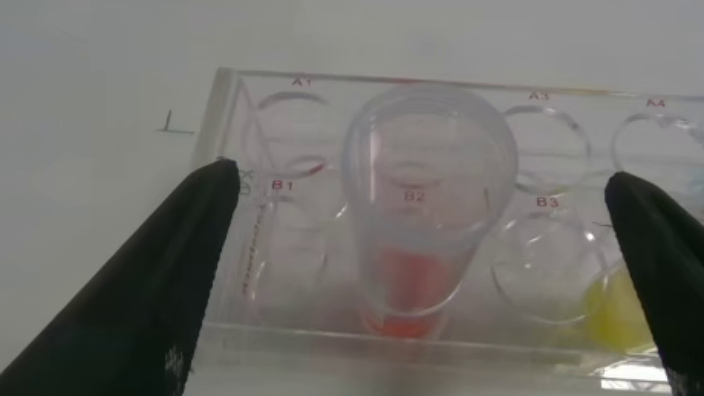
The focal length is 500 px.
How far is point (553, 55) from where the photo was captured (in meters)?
0.247

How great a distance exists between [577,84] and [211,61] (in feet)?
0.595

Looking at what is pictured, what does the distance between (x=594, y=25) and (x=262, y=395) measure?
9.48 inches

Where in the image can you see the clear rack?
(262, 251)

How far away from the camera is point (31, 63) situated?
257mm

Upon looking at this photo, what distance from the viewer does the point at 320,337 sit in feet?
0.611

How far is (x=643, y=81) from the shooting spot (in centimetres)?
23.7

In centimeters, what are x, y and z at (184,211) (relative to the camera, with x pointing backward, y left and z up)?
(-10.0, 3.3, -0.3)

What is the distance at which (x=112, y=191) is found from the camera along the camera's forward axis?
0.723ft

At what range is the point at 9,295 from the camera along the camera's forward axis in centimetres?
20.1

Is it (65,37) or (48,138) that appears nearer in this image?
(48,138)

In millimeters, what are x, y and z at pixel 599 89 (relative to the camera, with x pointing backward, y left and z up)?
(-236, -121, 53)

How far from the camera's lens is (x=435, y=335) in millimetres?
184

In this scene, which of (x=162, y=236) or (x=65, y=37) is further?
(x=65, y=37)

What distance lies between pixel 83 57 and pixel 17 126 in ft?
0.152

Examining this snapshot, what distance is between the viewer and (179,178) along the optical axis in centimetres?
22.2

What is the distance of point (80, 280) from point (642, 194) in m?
0.200
